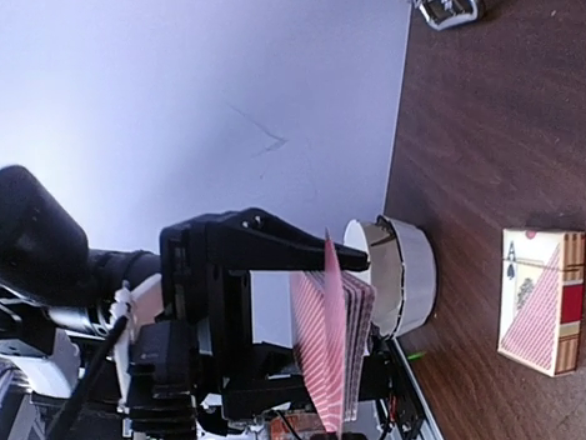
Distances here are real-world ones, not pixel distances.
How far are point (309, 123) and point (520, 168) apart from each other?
35.0 cm

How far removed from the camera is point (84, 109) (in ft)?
1.816

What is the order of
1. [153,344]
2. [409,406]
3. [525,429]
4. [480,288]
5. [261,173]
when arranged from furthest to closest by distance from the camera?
[261,173] > [409,406] > [480,288] > [525,429] > [153,344]

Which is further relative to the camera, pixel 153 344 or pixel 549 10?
pixel 549 10

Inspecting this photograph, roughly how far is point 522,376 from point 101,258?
0.305 m

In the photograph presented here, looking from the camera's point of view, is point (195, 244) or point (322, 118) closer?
point (195, 244)

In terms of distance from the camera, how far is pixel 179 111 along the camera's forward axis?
0.570m

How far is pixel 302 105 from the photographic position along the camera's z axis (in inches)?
22.64

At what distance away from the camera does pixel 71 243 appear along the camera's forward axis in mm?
209

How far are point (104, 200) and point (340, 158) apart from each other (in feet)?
1.211

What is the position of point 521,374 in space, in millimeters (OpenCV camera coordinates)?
(171, 117, 273)

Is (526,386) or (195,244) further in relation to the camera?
(526,386)

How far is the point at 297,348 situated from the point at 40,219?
154mm

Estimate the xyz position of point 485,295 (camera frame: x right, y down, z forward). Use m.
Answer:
(0.164, 0.065, 0.334)

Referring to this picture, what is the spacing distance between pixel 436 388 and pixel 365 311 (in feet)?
1.027

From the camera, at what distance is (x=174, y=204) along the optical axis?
24.97 inches

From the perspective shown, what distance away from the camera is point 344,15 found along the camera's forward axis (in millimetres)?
516

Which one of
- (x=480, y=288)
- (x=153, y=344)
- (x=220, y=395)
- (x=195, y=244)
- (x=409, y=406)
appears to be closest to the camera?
(x=153, y=344)

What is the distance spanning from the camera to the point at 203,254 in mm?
202

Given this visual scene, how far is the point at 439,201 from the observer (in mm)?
425

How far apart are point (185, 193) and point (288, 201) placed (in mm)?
156

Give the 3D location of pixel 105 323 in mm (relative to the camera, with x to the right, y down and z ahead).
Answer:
(-110, 59, 226)

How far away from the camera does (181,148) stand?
596 mm
